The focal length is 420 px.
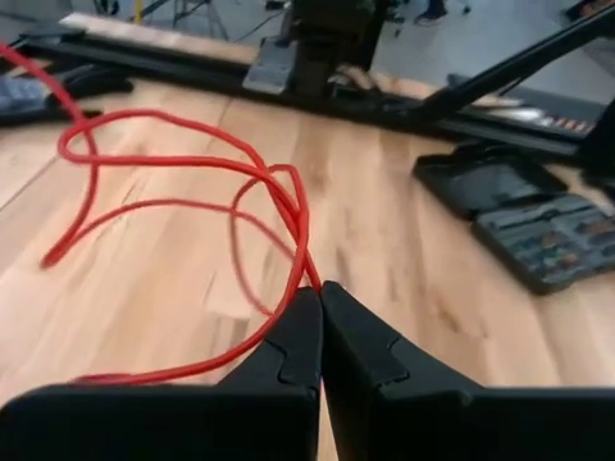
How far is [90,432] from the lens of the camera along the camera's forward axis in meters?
0.033

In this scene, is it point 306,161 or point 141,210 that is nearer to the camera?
point 141,210

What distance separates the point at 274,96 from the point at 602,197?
1.336ft

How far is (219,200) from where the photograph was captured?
37.9 centimetres

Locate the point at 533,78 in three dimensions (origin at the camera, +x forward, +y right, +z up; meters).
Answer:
(3.034, 1.585, 1.069)

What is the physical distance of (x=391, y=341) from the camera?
0.243 feet

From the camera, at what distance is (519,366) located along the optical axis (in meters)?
0.306

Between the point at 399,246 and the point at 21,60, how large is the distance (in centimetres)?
47.4

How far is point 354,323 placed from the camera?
82mm

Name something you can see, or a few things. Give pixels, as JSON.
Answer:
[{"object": "red cord", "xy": [186, 168]}]

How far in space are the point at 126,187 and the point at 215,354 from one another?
7.43 inches

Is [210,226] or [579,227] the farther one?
[579,227]

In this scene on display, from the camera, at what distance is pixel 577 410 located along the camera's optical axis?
36mm

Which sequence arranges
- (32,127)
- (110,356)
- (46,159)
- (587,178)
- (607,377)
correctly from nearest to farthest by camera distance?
(110,356), (607,377), (46,159), (32,127), (587,178)

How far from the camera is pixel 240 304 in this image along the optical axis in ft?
0.980

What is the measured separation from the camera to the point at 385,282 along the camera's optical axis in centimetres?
34.3

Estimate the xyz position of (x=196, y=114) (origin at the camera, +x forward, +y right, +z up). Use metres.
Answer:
(0.481, -0.131, 0.136)

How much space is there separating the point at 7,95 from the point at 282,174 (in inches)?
11.68
